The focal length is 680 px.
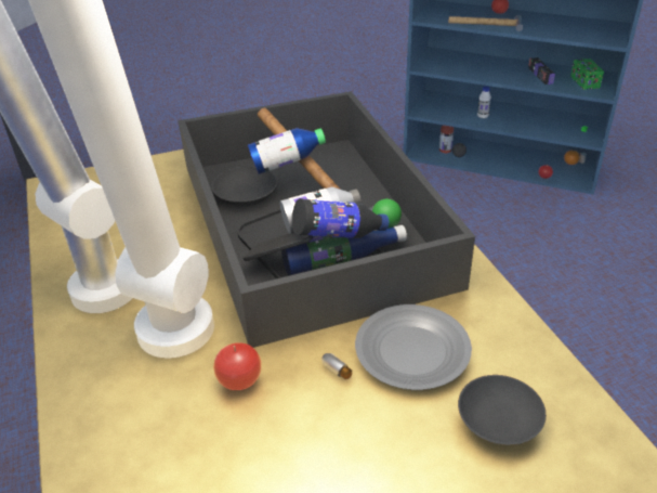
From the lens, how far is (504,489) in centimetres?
88.4

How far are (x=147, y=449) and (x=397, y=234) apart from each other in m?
0.575

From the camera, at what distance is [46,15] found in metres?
0.739

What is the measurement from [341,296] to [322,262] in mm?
127

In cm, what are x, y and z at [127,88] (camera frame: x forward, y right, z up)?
(84.0, -24.5, 19.3)

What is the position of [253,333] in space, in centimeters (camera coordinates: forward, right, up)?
(108.5, -11.9, -13.8)

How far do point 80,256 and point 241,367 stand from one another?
13.80 inches

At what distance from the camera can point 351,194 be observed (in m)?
1.231

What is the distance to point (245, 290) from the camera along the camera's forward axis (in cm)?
103.4

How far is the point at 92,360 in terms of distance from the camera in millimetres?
1095

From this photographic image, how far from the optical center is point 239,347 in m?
1.016

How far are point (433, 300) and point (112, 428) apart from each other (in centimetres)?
55.8

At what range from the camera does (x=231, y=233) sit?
1347mm

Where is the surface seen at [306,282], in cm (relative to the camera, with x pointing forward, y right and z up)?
(105.9, -3.4, -5.6)

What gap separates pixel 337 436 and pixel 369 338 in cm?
18.8

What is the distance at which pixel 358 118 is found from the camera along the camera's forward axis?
1.524 meters

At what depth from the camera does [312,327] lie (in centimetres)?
112.2

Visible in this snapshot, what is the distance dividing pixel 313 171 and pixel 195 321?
422 mm
